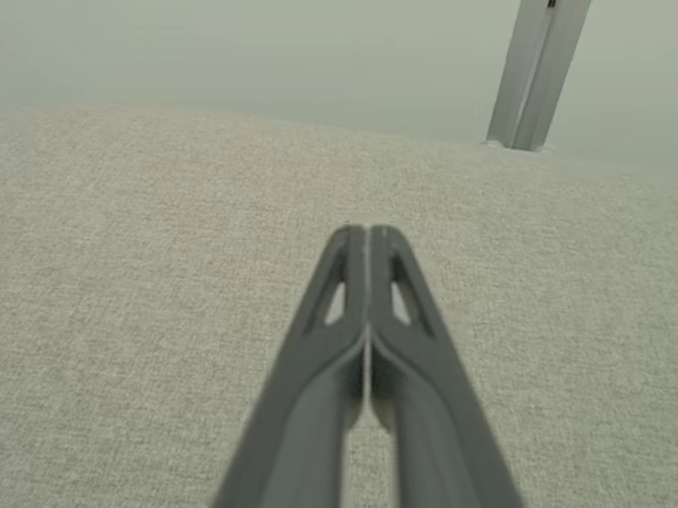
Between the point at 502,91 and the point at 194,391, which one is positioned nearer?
the point at 194,391

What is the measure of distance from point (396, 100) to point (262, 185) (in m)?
0.42

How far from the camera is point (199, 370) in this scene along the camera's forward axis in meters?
0.26

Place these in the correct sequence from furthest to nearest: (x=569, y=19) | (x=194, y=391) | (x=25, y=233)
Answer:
(x=569, y=19), (x=25, y=233), (x=194, y=391)

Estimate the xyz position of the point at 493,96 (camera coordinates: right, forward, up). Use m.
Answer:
(0.191, 0.743, 0.194)

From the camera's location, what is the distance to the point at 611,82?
2.373 ft

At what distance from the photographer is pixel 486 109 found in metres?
0.75

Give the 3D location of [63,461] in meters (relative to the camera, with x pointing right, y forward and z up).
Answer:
(-0.096, 0.221, -0.073)

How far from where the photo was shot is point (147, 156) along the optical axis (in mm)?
397

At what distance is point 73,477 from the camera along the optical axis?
0.22 metres

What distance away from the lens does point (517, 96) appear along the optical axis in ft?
2.44

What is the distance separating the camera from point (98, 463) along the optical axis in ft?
0.73

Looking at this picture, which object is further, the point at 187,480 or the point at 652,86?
the point at 652,86

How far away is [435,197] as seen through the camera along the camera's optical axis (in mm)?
380

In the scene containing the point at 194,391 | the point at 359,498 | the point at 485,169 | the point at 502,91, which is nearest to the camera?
the point at 359,498

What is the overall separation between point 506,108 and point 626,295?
1.586 feet

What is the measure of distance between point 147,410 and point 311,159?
0.22 m

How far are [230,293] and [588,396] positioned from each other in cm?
16.4

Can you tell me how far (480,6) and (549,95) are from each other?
0.471 ft

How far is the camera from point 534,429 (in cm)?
24.6

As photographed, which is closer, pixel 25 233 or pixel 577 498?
pixel 577 498

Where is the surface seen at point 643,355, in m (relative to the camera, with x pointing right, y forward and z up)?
(0.140, 0.283, -0.046)

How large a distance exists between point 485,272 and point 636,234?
0.385ft
